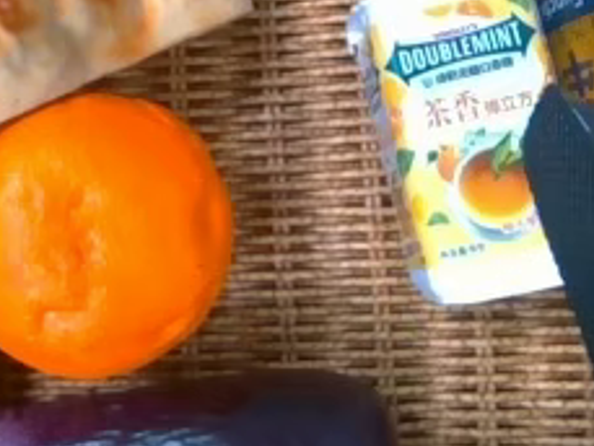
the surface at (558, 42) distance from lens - 20.8 cm.
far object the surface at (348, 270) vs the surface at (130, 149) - The surface at (348, 270).
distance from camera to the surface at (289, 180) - 25.0 cm.
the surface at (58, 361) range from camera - 18.8 cm.
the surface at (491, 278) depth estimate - 21.0 cm.
